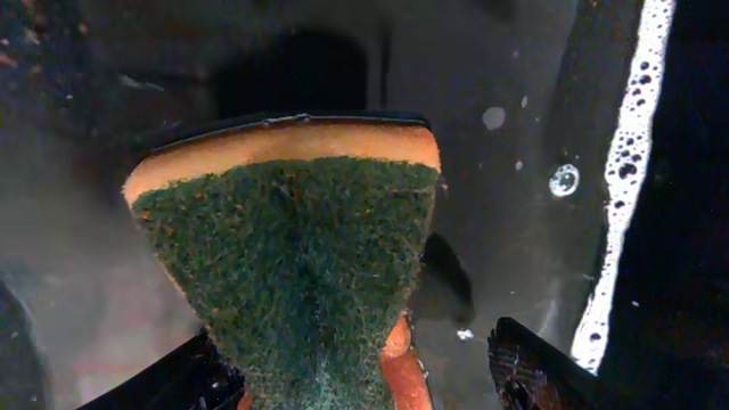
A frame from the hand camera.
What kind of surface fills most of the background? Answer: A dark, wet, shiny surface
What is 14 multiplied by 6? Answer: 84
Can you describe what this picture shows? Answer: A sponge with a dark green scouring side and an orange edge is seen close up over a dark, wet surface, with a line of white foam to the right and black ridged gripper tips at the bottom.
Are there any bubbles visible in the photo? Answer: Yes, there are bubbles
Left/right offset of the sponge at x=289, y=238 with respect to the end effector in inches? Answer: 0.5 in left
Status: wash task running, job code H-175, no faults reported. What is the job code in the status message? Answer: H-175
